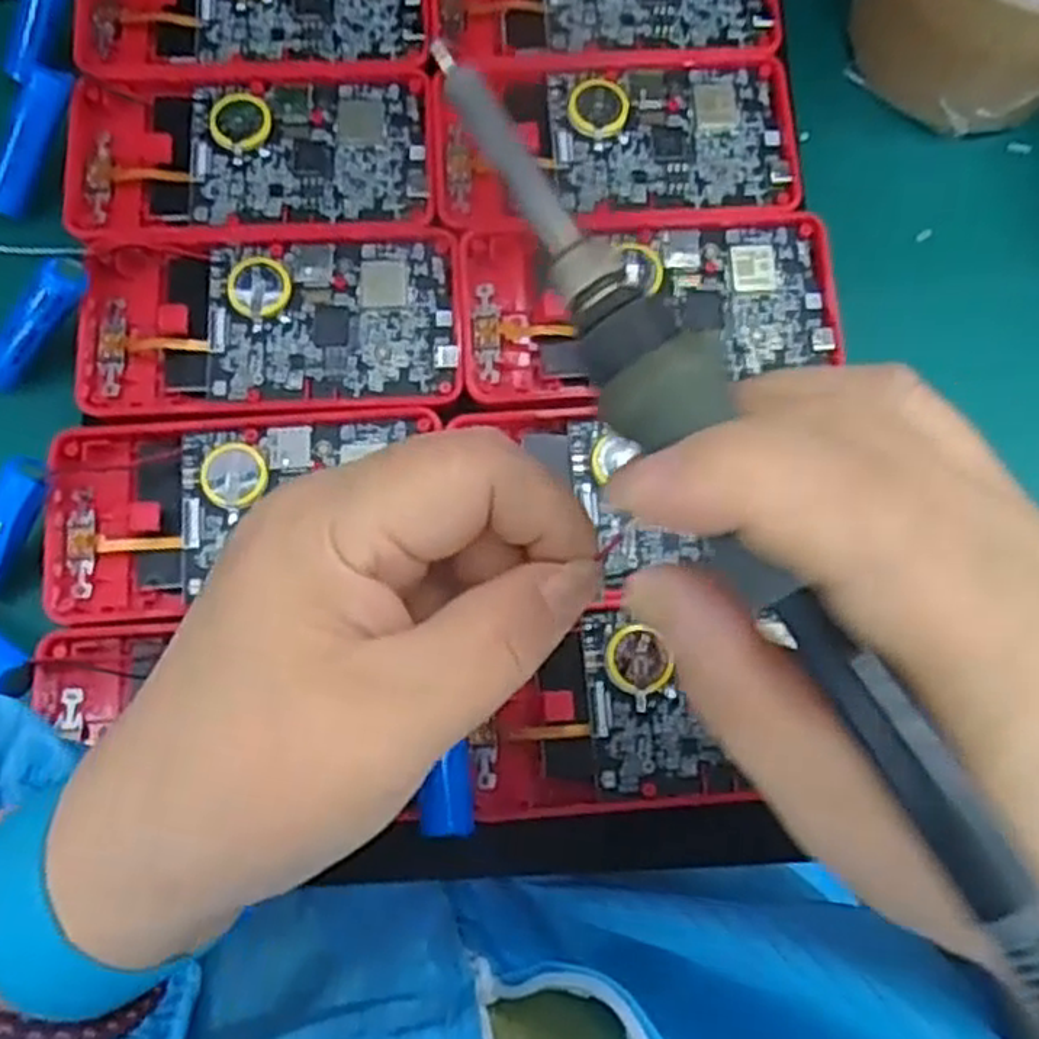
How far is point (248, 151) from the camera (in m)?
0.329
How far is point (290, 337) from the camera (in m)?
0.313
